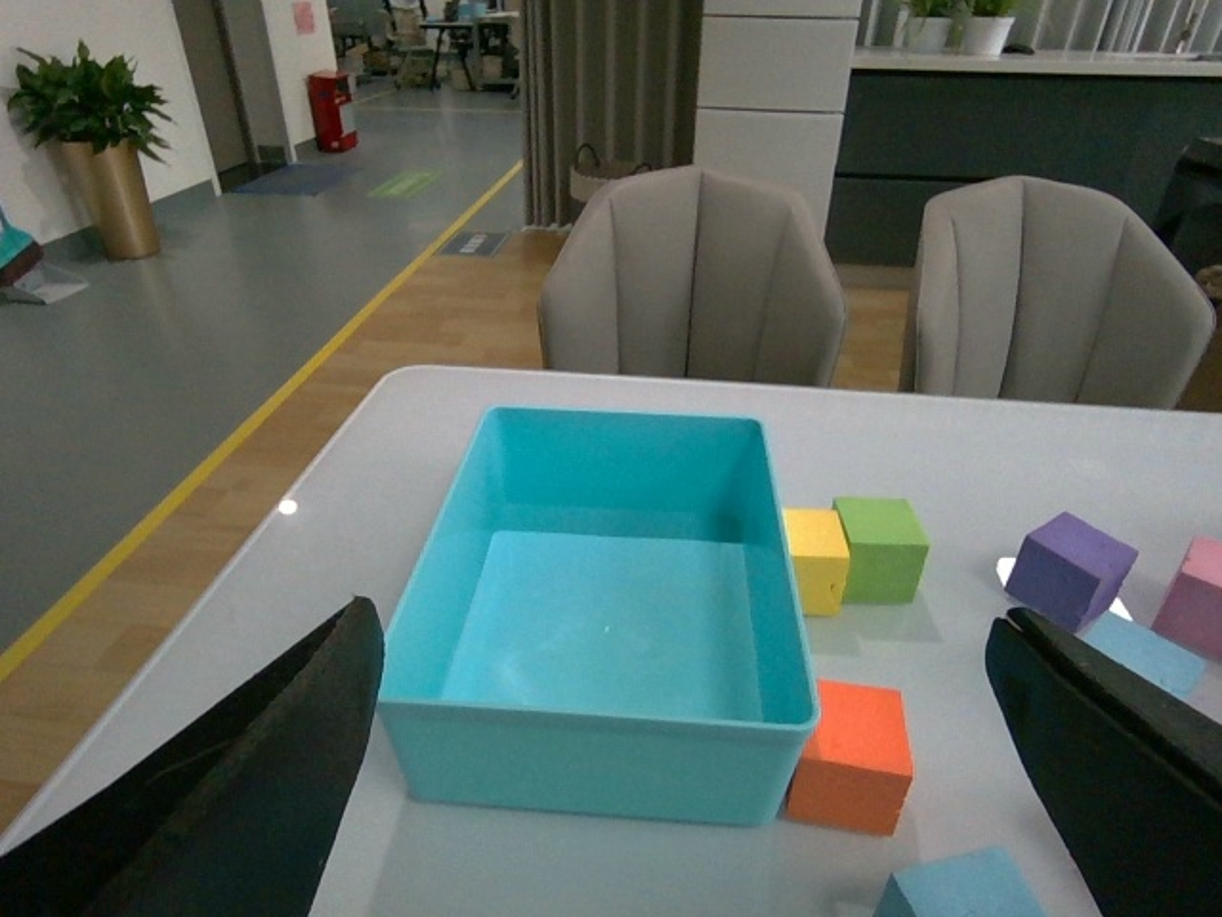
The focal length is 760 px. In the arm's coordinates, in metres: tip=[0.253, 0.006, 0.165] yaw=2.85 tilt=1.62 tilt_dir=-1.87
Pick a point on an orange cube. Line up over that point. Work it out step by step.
Orange cube: at (850, 784)
Spot straight below the gripper: below the picture
Error right in the picture ≈ 0.134 m
Error up in the picture ≈ 0.210 m
Picture right, in the arm's axes = (cos(yaw), sin(yaw)) = (cos(2.85), sin(2.85)) = (-0.958, 0.287)
Picture up, in the arm's axes = (-sin(yaw), cos(yaw)) = (-0.287, -0.958)
Move = error right * picture right + error up * picture up = 0.134 * (-0.958, 0.287) + 0.210 * (-0.287, -0.958) = (-0.189, -0.163) m
Target = tip + move = (0.253, 0.006) + (-0.189, -0.163) = (0.064, -0.157) m
Length of the move = sqrt((-0.189)^2 + (-0.163)^2) = 0.250 m
Already lined up (within 0.02 m)? 0.250 >= 0.02, so no
